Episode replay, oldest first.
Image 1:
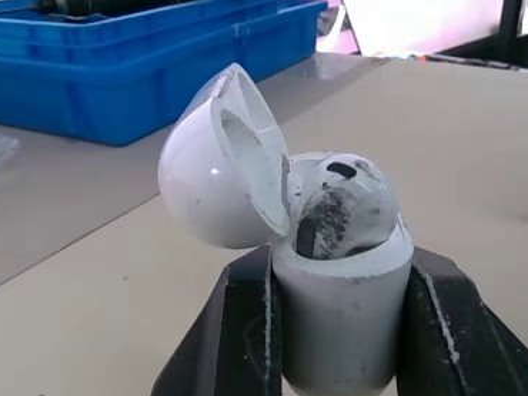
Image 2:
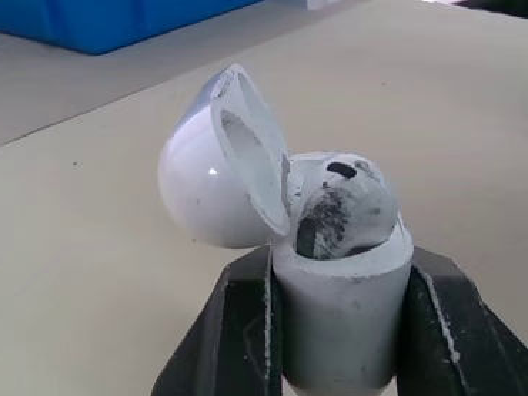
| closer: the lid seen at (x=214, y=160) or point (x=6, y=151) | The lid seen at (x=214, y=160). |
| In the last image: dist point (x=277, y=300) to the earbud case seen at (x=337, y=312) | 8 mm. |
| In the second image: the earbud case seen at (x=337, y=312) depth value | 72 mm. |
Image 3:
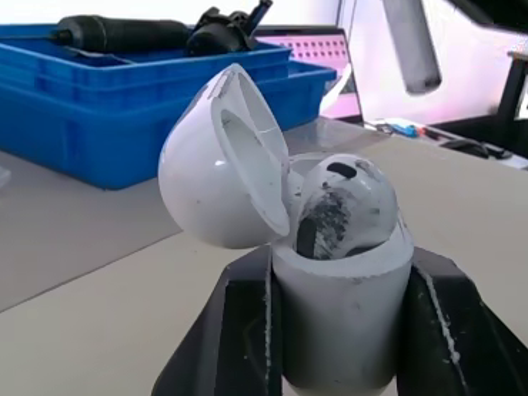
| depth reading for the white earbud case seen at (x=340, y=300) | 72 mm. |
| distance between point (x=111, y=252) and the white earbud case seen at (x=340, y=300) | 270 mm. |
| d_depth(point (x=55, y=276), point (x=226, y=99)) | 216 mm. |
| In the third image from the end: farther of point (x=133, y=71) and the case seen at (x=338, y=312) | Point (x=133, y=71). |
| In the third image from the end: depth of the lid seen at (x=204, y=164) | 68 mm. |
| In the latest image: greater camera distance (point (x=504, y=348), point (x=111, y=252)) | Point (x=111, y=252). |
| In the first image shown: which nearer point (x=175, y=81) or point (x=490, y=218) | Point (x=490, y=218). |
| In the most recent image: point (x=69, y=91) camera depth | 399 mm. |
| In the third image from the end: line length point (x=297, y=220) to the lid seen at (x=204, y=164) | 15 mm. |
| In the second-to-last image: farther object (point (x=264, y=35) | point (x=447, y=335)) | Point (x=264, y=35). |
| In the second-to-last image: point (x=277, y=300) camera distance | 75 mm. |
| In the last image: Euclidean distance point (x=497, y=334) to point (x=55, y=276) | 267 mm. |
